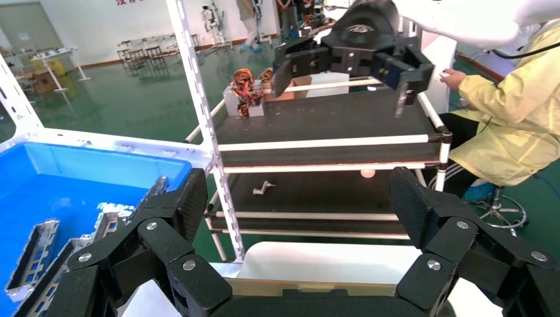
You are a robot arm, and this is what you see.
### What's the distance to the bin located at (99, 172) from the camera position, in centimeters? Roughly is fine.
56 centimeters.

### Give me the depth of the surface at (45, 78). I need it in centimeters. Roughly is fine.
542 centimeters.

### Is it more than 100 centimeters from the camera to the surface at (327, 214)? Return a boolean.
True

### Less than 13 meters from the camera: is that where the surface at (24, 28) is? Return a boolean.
True

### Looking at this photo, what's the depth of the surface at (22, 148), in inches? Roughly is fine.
22 inches.

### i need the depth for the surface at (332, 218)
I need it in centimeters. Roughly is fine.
131 centimeters.

